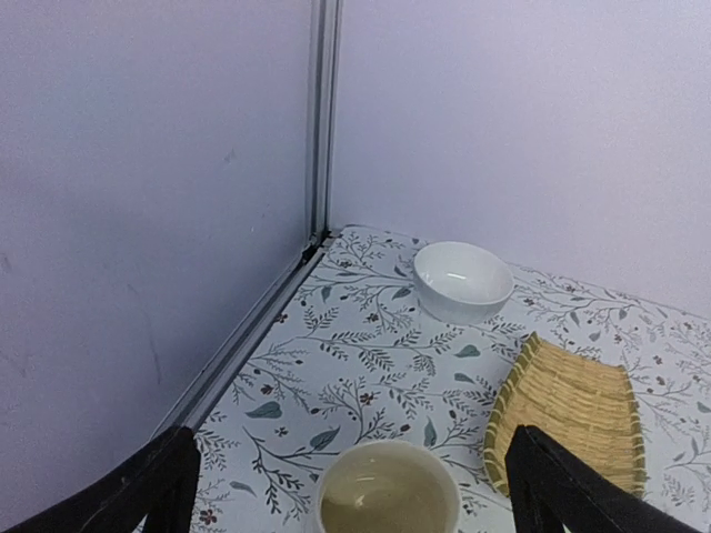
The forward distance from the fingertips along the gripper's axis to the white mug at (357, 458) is 8.5 cm.
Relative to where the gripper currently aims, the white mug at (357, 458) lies 0.3 cm right and 12.5 cm down.
